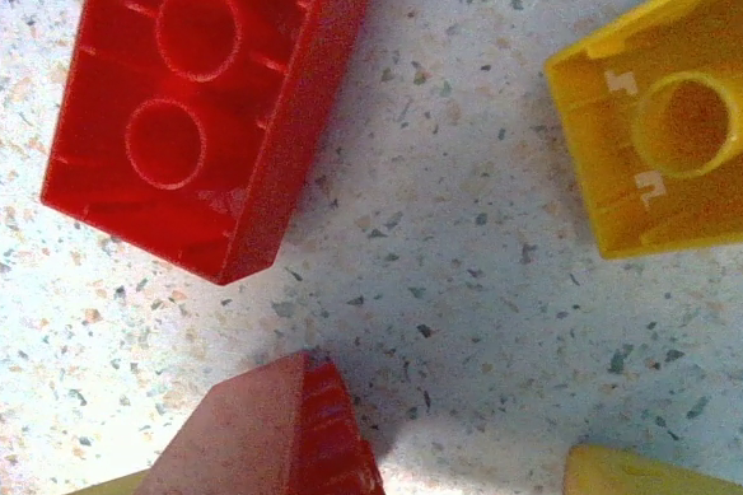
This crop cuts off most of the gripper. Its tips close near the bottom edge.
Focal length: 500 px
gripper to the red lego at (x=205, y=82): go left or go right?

Left.

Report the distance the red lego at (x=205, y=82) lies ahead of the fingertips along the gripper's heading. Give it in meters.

Approximately 0.007 meters.

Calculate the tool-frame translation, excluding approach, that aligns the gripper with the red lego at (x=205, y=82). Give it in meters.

Left 0.028 meters and up 0.067 meters.

